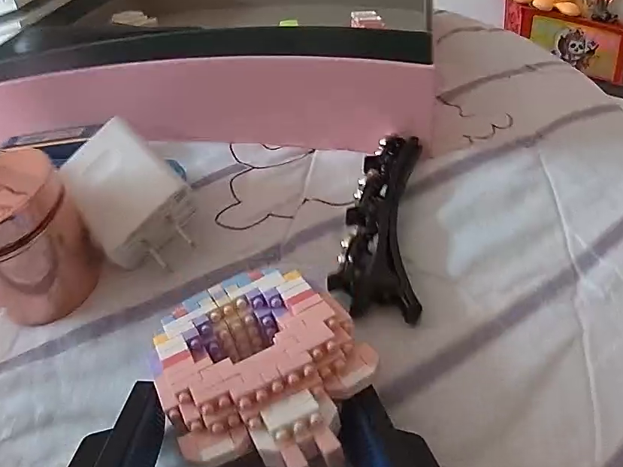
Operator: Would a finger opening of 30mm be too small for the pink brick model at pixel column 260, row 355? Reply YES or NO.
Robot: YES
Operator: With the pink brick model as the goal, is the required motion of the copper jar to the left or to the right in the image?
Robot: Right
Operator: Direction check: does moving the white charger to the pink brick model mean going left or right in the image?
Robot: Right
